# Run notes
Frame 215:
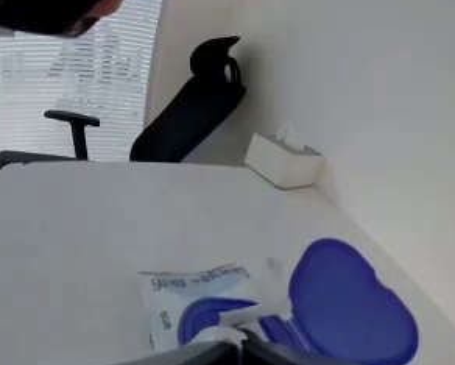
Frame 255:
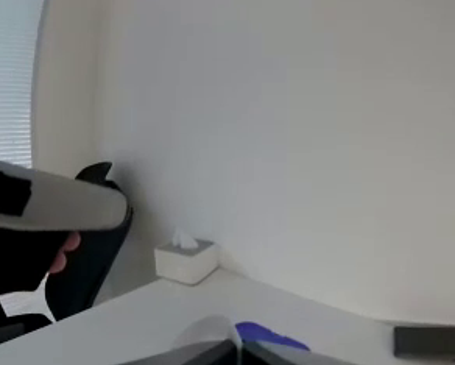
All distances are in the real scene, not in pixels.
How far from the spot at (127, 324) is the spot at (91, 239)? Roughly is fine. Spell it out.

fifty centimetres

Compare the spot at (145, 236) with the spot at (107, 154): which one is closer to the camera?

the spot at (145, 236)

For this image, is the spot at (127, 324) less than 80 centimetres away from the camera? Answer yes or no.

yes

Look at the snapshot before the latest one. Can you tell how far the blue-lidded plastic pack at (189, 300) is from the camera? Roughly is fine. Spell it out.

sixteen centimetres

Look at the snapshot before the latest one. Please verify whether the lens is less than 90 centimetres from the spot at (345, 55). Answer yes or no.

yes

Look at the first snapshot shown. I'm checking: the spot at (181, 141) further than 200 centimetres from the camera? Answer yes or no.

no

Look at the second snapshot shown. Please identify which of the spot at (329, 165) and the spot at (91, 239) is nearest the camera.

the spot at (329, 165)

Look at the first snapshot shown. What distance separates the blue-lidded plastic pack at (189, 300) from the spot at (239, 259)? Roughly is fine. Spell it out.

eleven centimetres

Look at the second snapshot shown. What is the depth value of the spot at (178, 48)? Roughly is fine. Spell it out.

sixty-four centimetres

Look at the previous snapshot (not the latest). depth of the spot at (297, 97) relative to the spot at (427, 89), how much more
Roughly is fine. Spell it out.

twenty-nine centimetres

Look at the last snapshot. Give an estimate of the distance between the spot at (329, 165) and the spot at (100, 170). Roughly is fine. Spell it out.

seventy-seven centimetres

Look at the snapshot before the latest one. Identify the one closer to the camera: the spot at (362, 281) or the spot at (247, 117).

the spot at (362, 281)

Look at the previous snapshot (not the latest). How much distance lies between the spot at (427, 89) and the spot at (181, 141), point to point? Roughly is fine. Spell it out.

sixty-three centimetres

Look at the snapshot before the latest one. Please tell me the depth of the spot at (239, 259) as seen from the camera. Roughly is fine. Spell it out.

twenty-five centimetres

